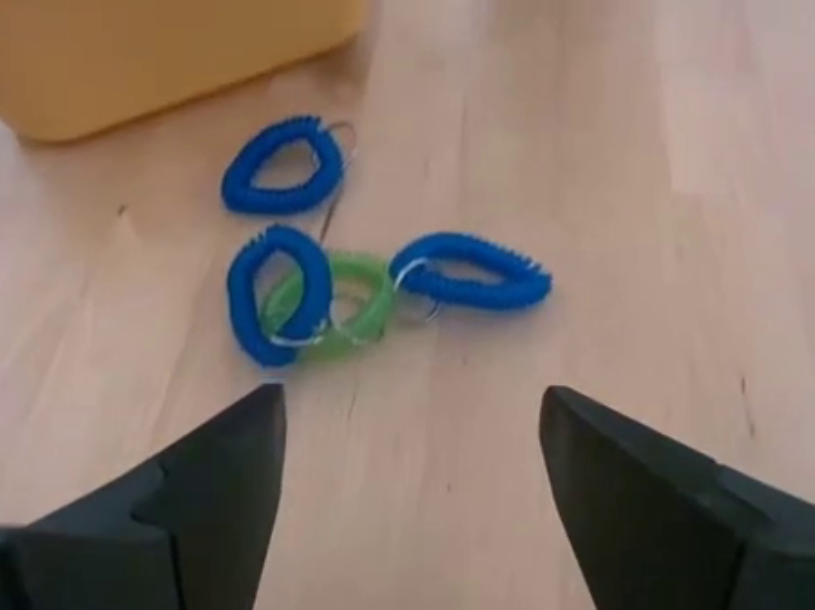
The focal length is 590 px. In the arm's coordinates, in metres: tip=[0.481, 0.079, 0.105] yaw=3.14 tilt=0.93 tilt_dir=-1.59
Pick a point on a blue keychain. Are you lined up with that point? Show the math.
Blue keychain: pixel (252, 200)
Going straight down, the gripper lands at: (385, 542)
Offset right in the image: about -0.052 m
Offset up in the image: about 0.133 m
Image right, in the arm's axes = (cos(yaw), sin(yaw)) = (cos(3.14), sin(3.14)) = (-1.000, 0.002)
Image up, in the arm's axes = (-sin(yaw), cos(yaw)) = (-0.002, -1.000)
Move = offset right * image right + offset up * image up = -0.052 * (-1.000, 0.002) + 0.133 * (-0.002, -1.000) = (0.052, -0.133) m
Target = tip + move = (0.481, 0.079) + (0.052, -0.133) = (0.533, -0.054) m
Length of the move = sqrt(0.052^2 + (-0.133)^2) = 0.143 m
Lined up (within 0.02 m)? 0.143 >= 0.02, so no
